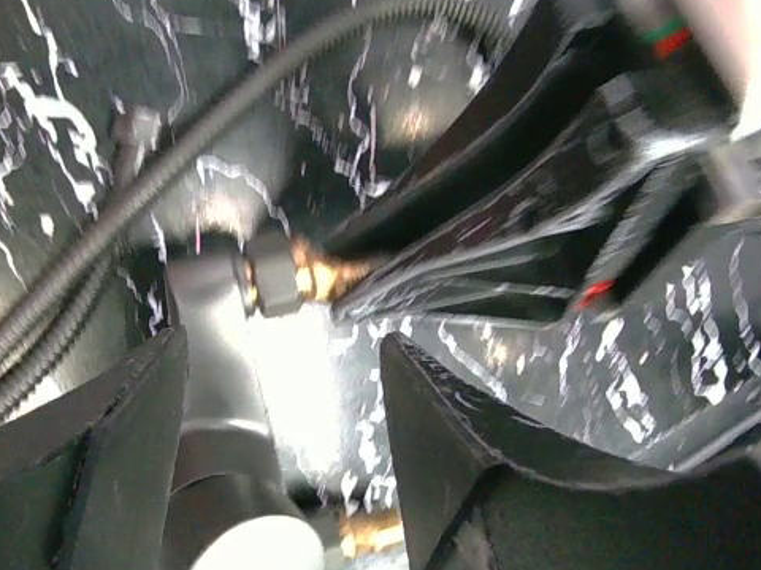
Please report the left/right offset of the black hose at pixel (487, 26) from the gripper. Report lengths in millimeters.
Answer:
Maybe 103 mm right.
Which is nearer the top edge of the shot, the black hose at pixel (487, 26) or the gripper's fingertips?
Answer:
The black hose at pixel (487, 26) is nearer the top of the shot than the gripper's fingertips.
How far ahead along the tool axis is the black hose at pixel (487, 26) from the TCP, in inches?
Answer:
Approximately 8.6 in.
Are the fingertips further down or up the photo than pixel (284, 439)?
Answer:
The fingertips are further up in the photo.
